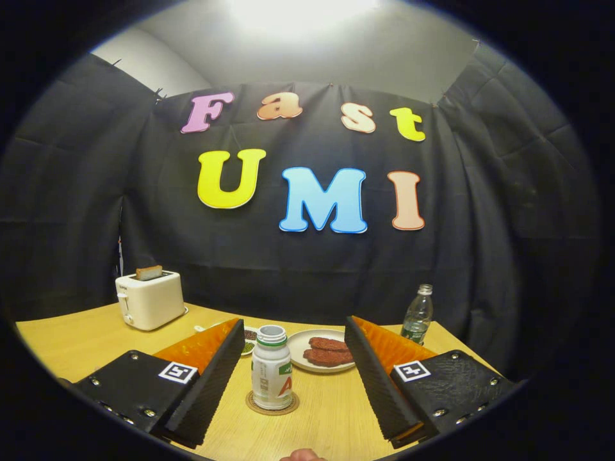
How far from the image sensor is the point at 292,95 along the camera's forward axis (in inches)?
35.14

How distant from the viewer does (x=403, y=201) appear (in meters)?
0.834

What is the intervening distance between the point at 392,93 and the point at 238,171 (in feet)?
3.408

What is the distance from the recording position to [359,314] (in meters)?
0.785

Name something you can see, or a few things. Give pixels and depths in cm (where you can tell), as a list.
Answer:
- round cork coaster [273,412]
- clear water bottle [417,315]
- cream toaster [150,299]: 42.9 cm
- pale wooden table [73,346]
- small dish [250,339]: 45.2 cm
- white plate [300,342]: 46.8 cm

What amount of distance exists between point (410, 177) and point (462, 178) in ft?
0.945

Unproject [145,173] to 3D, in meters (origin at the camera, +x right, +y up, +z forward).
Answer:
(-0.844, 0.360, 0.822)

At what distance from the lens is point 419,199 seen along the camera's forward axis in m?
0.836

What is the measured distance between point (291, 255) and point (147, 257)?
0.706 metres

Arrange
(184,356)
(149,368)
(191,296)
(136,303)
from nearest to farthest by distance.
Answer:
(149,368) → (184,356) → (136,303) → (191,296)

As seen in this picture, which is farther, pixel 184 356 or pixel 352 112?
pixel 352 112

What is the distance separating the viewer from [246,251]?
2.642ft

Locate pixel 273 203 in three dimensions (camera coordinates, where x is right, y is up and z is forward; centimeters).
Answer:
(-13.4, 12.3, 82.7)

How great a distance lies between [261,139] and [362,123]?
49.5 centimetres

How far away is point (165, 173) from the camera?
0.827 metres

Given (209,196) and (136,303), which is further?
(209,196)

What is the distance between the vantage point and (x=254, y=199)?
0.828 m

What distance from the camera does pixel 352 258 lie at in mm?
807
